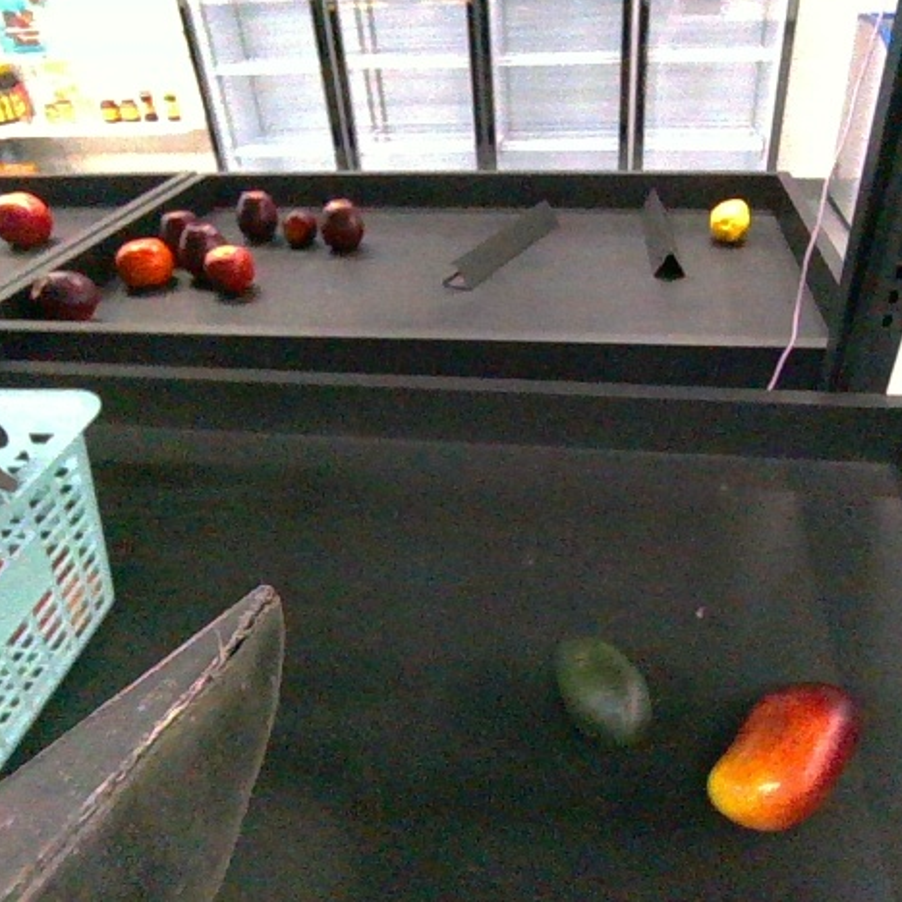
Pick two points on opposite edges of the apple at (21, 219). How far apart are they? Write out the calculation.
Real span: about 10.0 cm
Endpoints: (10, 242), (33, 195)
Span in pixels = sqrt((33 - 10)^2 + (242 - 195)^2) = 52 px
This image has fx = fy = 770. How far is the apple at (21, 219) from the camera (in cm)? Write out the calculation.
Distance = focal length * real span / span in pixels = 770 * 10.0 / 52 = 148.1 cm
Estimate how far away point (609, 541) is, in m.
0.710
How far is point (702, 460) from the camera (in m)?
0.814
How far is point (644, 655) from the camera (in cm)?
59.4
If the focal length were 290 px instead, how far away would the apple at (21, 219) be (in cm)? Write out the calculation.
Distance = focal length * real span / span in pixels = 290 * 10.0 / 52 = 55.8 cm
